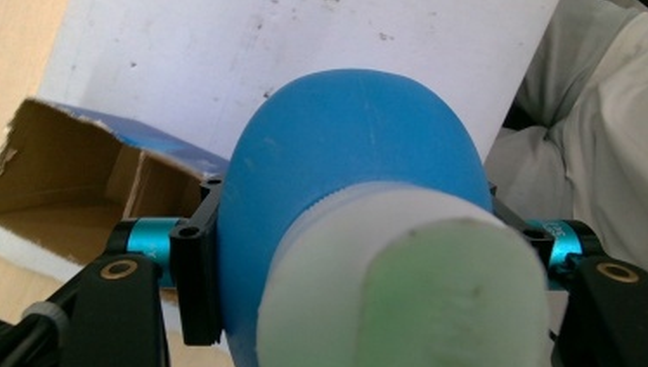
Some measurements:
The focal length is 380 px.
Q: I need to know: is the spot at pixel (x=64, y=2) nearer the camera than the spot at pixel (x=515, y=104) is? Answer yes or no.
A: Yes
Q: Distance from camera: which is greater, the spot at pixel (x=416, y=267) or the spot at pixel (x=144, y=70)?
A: The spot at pixel (x=144, y=70)
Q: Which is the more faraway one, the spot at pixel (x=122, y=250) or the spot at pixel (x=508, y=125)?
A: The spot at pixel (x=508, y=125)
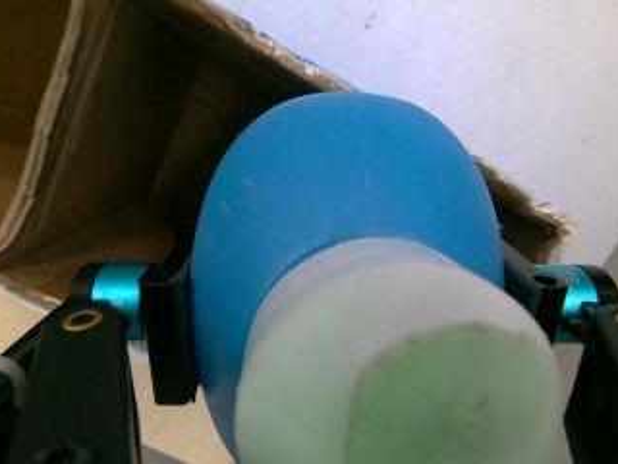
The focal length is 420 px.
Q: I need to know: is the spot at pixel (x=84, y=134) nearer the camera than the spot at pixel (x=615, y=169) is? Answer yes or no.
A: Yes
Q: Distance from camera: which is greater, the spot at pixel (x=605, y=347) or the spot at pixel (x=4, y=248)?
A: The spot at pixel (x=4, y=248)
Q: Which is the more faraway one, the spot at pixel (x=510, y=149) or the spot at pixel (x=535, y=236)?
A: The spot at pixel (x=510, y=149)
